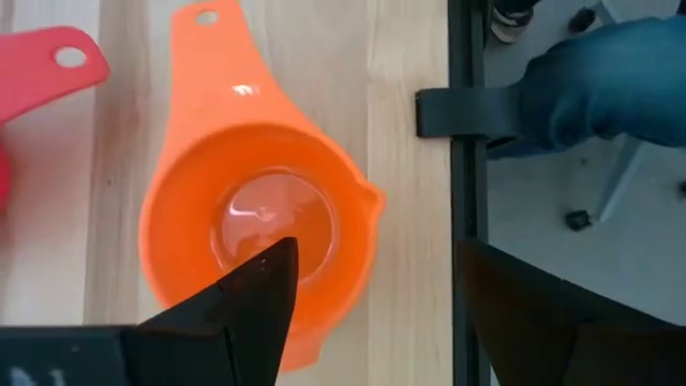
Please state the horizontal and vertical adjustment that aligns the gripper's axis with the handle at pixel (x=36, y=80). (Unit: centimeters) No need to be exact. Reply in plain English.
Shift 14 cm to the left and 5 cm up.
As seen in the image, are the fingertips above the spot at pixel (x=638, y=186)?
No.
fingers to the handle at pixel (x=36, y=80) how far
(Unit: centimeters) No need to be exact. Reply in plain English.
Something like 16 cm.
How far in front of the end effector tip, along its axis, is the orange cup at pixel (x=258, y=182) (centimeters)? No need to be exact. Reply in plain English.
The orange cup at pixel (x=258, y=182): 7 cm.
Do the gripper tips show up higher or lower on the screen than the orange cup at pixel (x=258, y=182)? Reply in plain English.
In the camera image, the gripper tips appear lower than the orange cup at pixel (x=258, y=182).
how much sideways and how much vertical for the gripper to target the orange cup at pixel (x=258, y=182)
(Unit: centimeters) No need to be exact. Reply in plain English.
5 cm to the left and 0 cm up.
